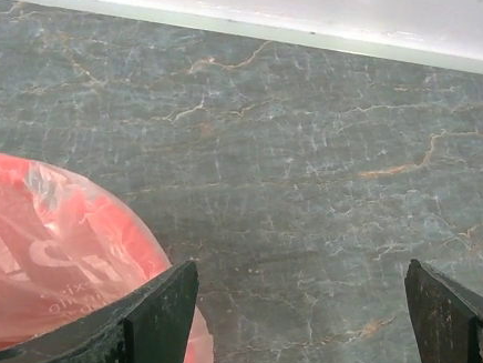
Q: lateral offset of the pink bag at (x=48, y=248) from the end effector's fingertips. Give it in mm. A rough figure will do. Tell me briefly.
=> Probably 178 mm left.
How much approach distance remains between the fingertips and the pink bag? Give it in mm. A rough figure will do. Tell me briefly.
=> 97 mm ahead.
